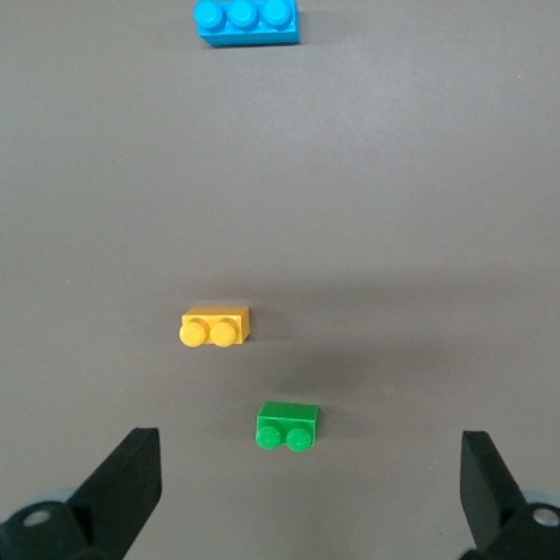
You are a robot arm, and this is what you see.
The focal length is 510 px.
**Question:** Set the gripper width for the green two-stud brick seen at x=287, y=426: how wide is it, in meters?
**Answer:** approx. 0.064 meters

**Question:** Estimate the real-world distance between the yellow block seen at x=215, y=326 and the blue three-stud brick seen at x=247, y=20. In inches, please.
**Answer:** approx. 11.7 inches

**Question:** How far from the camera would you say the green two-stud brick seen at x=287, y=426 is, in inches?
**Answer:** approx. 21.1 inches

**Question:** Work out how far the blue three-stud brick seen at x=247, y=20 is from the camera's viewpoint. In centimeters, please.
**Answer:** approx. 47.2 centimeters

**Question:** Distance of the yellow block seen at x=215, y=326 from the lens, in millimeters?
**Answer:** approx. 516 millimeters

